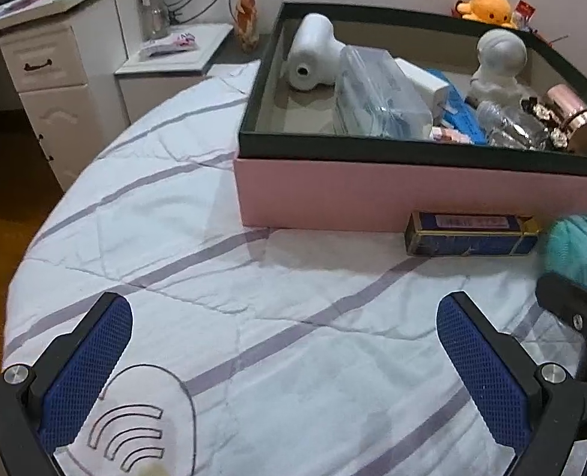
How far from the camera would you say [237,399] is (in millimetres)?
139

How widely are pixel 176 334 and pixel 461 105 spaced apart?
251 millimetres

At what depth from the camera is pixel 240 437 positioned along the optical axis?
0.129 m

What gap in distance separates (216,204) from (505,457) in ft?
0.652

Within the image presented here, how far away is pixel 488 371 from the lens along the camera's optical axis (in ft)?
0.263

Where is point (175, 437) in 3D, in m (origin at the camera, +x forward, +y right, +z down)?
(0.126, -0.045, 0.081)

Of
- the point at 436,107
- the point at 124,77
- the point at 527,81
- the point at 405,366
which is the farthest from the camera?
the point at 124,77

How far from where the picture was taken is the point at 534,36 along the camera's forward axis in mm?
292

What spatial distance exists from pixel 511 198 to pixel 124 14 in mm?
1213

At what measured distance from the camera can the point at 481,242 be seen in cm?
18.0

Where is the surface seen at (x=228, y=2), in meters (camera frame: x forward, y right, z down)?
(1.105, -0.229, -0.830)

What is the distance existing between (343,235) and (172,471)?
14.2 centimetres

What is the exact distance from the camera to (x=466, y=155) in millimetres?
159

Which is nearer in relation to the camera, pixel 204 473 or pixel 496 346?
pixel 496 346

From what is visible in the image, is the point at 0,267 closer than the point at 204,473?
No

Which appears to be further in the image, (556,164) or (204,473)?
(556,164)

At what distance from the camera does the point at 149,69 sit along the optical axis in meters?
0.957

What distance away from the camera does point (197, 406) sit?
0.446 ft

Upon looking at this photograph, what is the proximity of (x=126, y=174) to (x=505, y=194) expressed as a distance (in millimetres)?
230

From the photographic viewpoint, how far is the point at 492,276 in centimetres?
17.9

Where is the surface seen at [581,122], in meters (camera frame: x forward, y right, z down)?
(0.207, 0.220, -0.077)

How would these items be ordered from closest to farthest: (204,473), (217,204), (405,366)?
1. (204,473)
2. (405,366)
3. (217,204)

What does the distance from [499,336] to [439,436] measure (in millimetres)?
69
